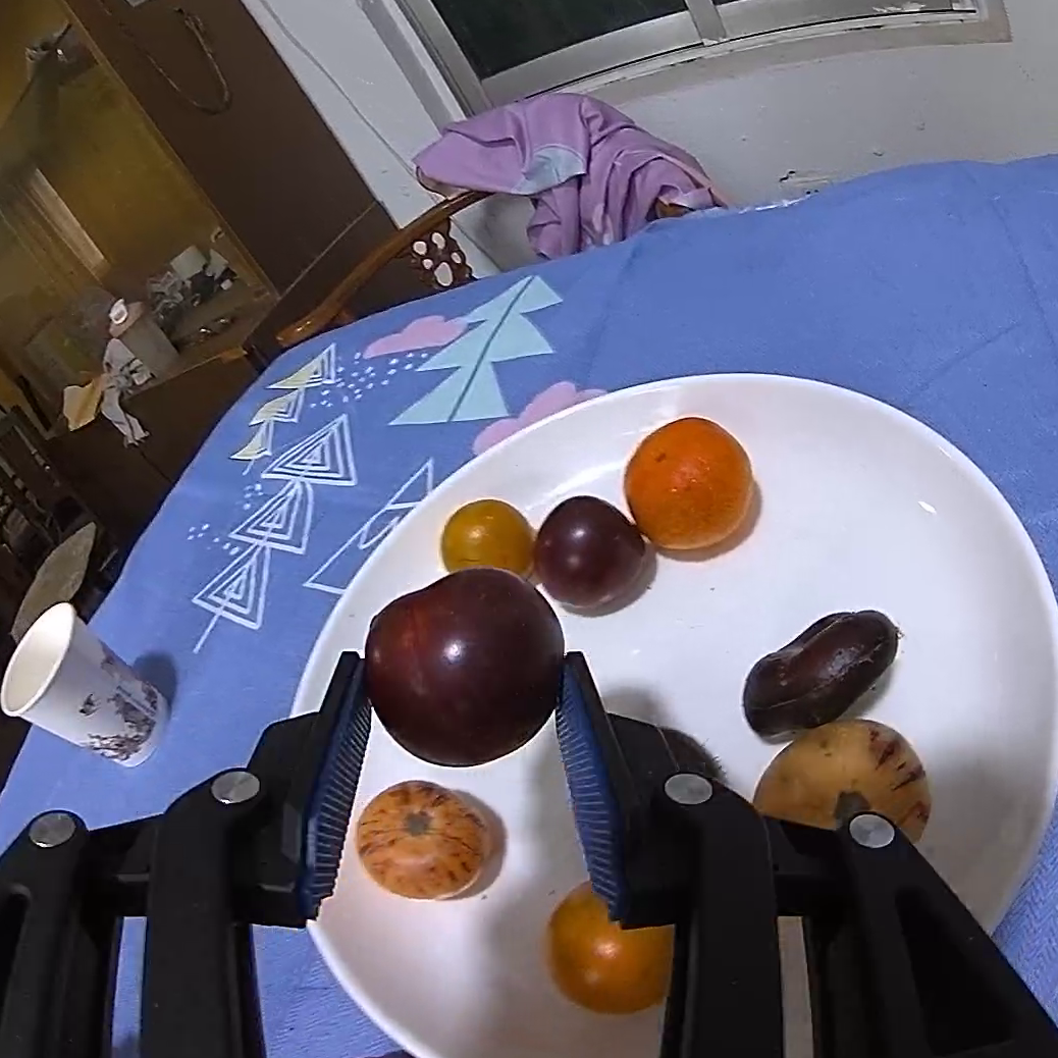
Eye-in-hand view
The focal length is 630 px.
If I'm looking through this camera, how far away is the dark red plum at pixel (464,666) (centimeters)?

About 11.1 centimeters.

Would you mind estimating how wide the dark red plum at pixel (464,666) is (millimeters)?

About 40 millimeters.

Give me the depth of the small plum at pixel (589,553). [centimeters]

About 20.9 centimeters.

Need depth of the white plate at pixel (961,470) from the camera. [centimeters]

About 15.3 centimeters.

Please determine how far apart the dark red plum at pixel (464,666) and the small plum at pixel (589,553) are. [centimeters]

About 10.8 centimeters.

